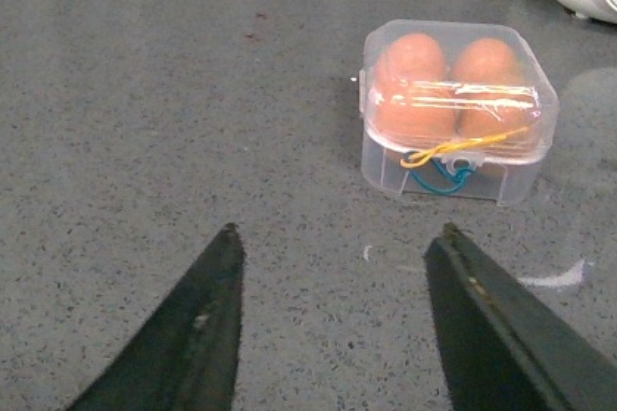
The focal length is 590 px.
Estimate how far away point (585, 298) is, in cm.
26.6
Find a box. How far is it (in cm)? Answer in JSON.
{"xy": [460, 105], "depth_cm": 29.9}
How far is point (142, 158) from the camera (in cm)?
33.8
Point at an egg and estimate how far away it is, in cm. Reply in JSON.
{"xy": [489, 61], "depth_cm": 33.6}
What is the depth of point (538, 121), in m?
0.293
